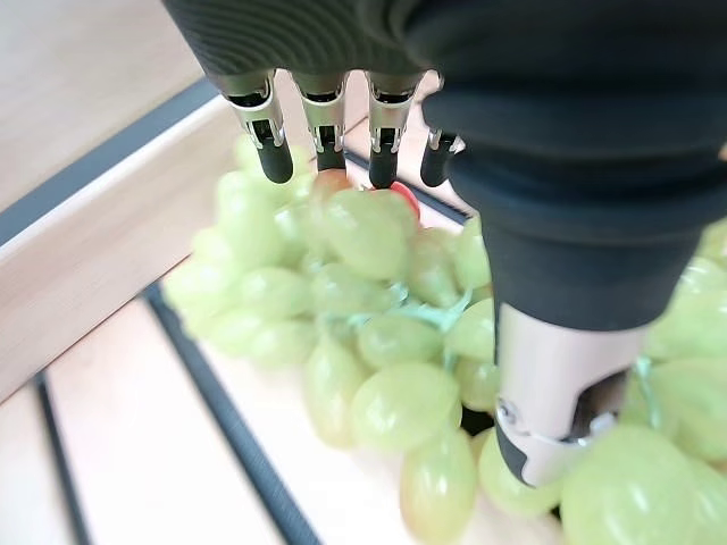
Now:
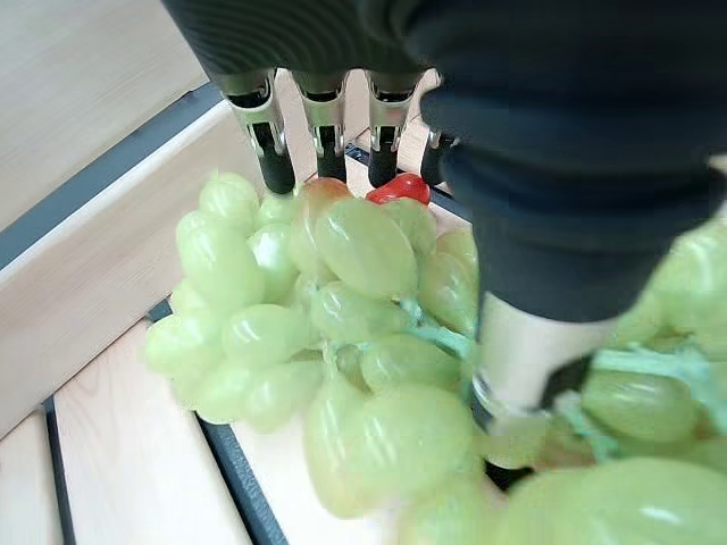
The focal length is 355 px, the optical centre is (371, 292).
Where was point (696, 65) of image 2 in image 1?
on the gripper
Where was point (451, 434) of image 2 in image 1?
[434, 390]
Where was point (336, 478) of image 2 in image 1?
[342, 426]
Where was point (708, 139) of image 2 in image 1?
on the gripper
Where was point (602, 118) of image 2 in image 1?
on the gripper
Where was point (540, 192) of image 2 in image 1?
on the gripper
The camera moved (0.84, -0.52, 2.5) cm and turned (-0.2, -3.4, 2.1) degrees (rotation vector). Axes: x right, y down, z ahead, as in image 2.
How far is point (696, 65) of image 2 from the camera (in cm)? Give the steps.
Same point in image 1: it moves with the camera, so can't triangulate
Depth ≈ 3.7 cm
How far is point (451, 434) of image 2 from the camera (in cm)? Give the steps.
Same point in image 1: (434, 390)
Lens distortion: small
With the camera's turn undone = (434, 390) rotated by (0.2, 3.4, -2.1) degrees = (460, 387)
Shift in y = 387 − 434 = -47 px
Pixels from centre = 387 − 292 = 95 px
Depth = (focal length × move down − pixels from centre × move ahead) / shift = (355 × (-0.52) − 95 × 2.5) / (-47) = (-184.6 − 237.5) / (-47) = -422.1 / (-47) = 9.0 cm
